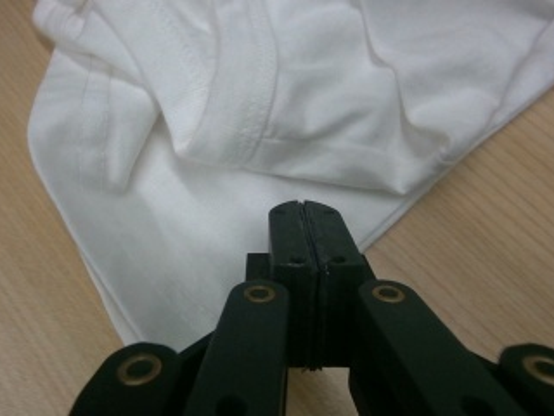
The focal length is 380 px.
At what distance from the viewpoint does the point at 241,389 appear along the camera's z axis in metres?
0.048

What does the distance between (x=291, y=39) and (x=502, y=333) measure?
10.8 centimetres

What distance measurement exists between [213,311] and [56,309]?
0.046 m

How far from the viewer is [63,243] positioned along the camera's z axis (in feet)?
0.368

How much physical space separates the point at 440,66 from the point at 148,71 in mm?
95

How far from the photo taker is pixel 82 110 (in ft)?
0.404

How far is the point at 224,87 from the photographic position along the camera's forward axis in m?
0.101

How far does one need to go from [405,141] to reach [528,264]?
5.6 centimetres

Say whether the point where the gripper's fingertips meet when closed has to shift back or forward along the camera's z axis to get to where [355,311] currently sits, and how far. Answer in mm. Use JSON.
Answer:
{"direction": "back", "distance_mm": 41}

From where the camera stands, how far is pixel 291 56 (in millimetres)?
111

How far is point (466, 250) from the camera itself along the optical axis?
12.0cm

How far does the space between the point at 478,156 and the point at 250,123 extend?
83 millimetres

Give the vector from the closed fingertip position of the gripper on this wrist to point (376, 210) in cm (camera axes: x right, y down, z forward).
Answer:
(2.6, -0.6, 1.0)

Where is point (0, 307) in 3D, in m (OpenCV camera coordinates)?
(-0.079, 0.029, 0.105)

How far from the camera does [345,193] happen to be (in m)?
0.106

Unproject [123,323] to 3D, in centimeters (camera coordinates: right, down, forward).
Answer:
(-4.4, 3.3, 10.6)

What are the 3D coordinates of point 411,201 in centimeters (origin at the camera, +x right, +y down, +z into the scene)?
(4.4, -0.2, 12.4)

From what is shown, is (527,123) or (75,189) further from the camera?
(527,123)

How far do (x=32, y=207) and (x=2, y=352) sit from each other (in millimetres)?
43

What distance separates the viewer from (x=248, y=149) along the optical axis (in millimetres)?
102

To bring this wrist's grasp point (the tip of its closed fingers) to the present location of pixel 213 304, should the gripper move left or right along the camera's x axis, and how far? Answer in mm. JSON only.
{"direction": "left", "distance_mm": 24}

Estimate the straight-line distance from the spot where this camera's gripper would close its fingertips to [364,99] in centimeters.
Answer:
4.4

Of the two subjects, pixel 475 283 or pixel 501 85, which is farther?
pixel 501 85

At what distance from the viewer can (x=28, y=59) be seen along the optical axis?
0.132m

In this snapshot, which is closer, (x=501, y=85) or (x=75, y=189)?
(x=75, y=189)
